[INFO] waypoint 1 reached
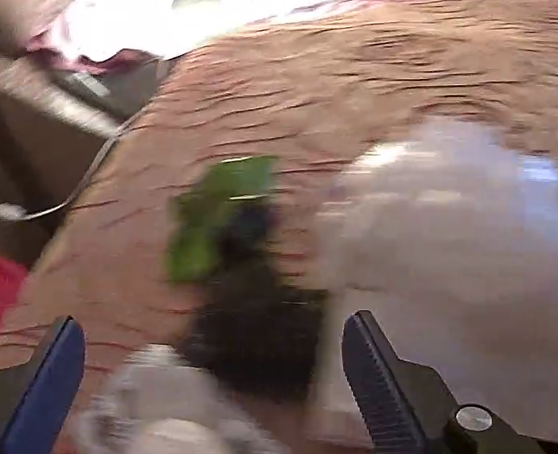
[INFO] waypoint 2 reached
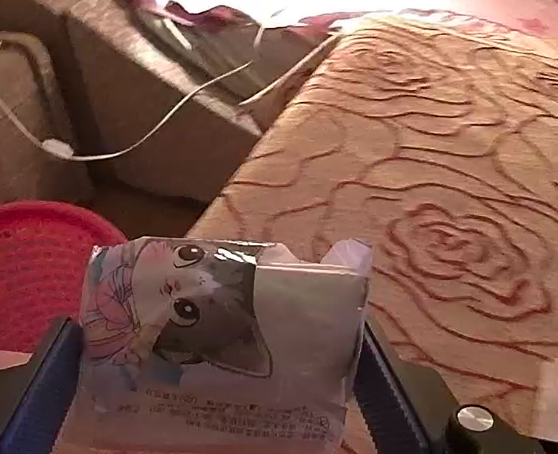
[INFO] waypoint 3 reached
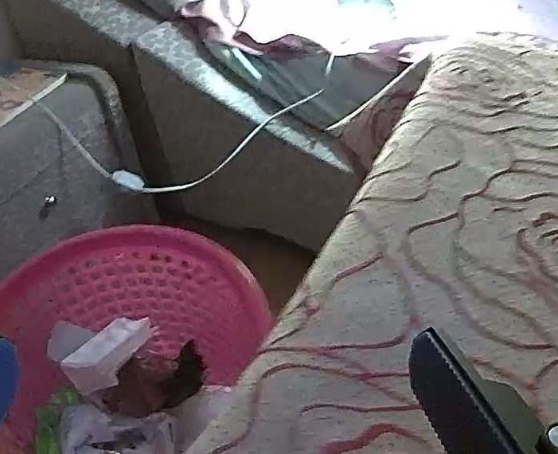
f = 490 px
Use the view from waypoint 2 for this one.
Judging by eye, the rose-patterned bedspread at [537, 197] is 23.3 centimeters from the camera.
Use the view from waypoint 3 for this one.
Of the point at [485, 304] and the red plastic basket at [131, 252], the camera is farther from the red plastic basket at [131, 252].
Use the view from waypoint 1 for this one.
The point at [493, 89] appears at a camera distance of 29.5 centimeters.
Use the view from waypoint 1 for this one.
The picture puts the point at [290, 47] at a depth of 36.2 centimeters.
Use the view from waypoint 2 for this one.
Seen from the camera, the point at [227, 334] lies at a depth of 10.4 centimeters.
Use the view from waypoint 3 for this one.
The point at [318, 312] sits 19.2 centimeters from the camera.
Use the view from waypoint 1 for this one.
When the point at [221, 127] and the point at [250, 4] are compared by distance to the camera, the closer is the point at [221, 127].
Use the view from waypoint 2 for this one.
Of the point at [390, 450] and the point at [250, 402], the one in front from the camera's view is the point at [390, 450].
